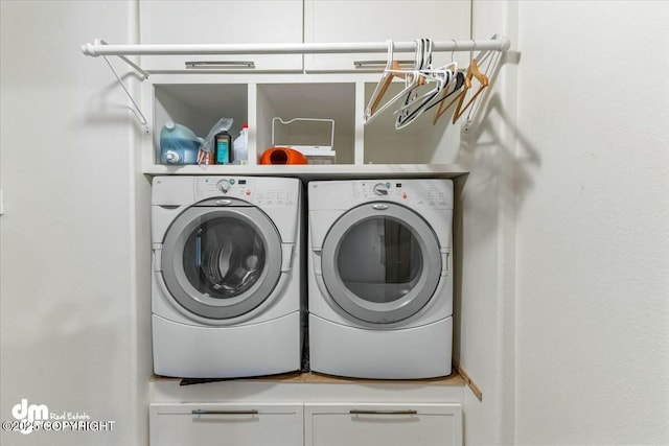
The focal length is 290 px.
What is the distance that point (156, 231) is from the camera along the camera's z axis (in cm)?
121

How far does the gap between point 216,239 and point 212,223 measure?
78mm

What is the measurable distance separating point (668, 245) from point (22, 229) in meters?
1.92

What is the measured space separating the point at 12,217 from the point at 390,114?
1.68m

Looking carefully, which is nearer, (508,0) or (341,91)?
(508,0)

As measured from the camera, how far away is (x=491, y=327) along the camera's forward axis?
101cm

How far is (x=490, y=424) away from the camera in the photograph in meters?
1.01

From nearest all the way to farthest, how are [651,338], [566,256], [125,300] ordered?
[651,338], [566,256], [125,300]

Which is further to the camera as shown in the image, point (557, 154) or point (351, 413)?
point (351, 413)

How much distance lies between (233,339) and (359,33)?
1372 millimetres

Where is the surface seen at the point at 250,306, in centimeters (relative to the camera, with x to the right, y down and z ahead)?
(-35, 35, 121)

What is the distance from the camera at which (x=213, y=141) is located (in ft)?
4.15

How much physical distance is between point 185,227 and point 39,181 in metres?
0.57

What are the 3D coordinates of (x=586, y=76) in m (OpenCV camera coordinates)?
(0.59, -0.34, 0.68)

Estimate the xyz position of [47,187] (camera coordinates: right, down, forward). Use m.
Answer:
(-1.12, -0.14, 1.13)

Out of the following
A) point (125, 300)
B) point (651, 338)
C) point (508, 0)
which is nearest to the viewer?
point (651, 338)

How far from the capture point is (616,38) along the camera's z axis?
1.98ft

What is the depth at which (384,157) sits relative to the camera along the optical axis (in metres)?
1.82

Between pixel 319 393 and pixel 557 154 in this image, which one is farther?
pixel 319 393

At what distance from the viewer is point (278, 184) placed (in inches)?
48.1

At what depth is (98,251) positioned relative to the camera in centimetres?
114

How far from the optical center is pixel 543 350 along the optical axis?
2.72 feet

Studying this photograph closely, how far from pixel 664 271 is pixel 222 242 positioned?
1346 mm
